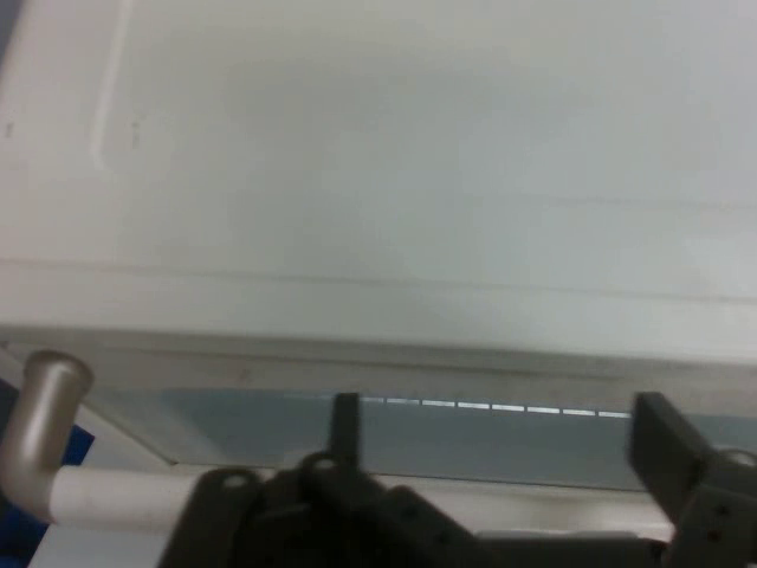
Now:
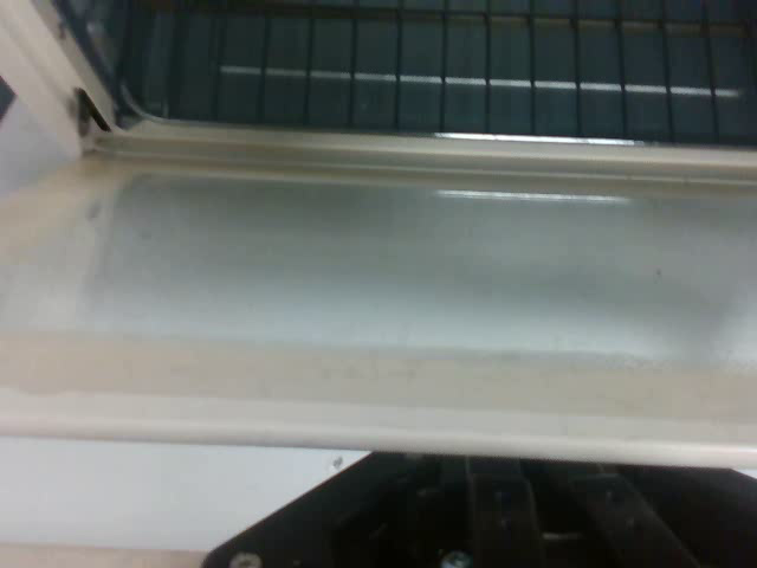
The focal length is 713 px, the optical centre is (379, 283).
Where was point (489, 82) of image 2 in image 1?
[492, 409]
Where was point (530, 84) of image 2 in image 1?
[524, 411]
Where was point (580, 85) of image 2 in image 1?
[564, 413]
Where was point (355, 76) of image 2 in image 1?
[387, 403]
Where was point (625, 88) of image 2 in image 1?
[599, 416]
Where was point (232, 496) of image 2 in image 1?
out of view
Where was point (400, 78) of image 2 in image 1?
[422, 405]
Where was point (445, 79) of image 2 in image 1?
[457, 406]
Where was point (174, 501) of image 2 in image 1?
out of view
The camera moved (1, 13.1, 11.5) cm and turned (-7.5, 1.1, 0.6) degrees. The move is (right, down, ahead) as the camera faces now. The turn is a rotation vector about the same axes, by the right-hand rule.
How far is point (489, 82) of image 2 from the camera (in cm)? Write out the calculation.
Same point in image 1: (492, 409)
Lens distortion: small
Without the rotation = (492, 409) rotated by (7.5, -1.1, -0.6) degrees = (477, 313)
Parallax in y = 313 - 82 = 231 px
Pixels from centre = 313 - 283 = 30 px
Depth = (focal length · move down - pixels from centre · move ahead) / parallax = (713 · 13.1 - 30 · 11.5) / 231 = (9340.3 - 345) / 231 = 8995.3 / 231 = 38.9 cm
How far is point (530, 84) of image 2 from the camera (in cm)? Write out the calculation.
Same point in image 1: (524, 411)
Lens distortion: small
Without the rotation = (524, 411) rotated by (7.5, -1.1, -0.6) degrees = (509, 315)
Parallax in y = 315 - 84 = 231 px
Pixels from centre = 315 - 283 = 32 px
Depth = (focal length · move down - pixels from centre · move ahead) / parallax = (713 · 13.1 - 32 · 11.5) / 231 = (9340.3 - 368) / 231 = 8972.3 / 231 = 38.8 cm
